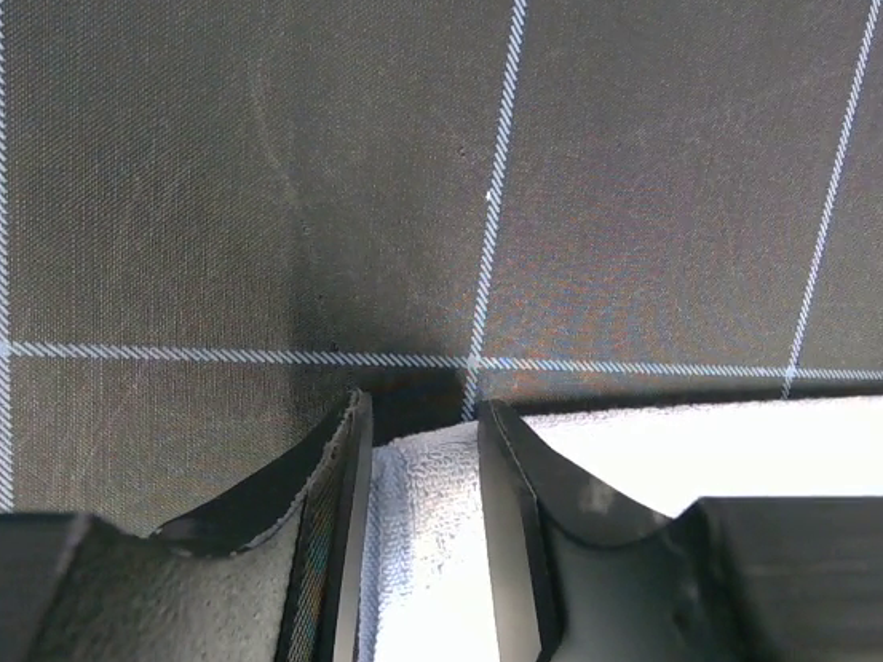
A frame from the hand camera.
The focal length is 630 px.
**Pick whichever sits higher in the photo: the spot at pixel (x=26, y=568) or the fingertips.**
The fingertips.

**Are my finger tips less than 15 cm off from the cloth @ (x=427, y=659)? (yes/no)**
Yes.

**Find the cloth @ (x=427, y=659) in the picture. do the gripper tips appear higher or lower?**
Higher.

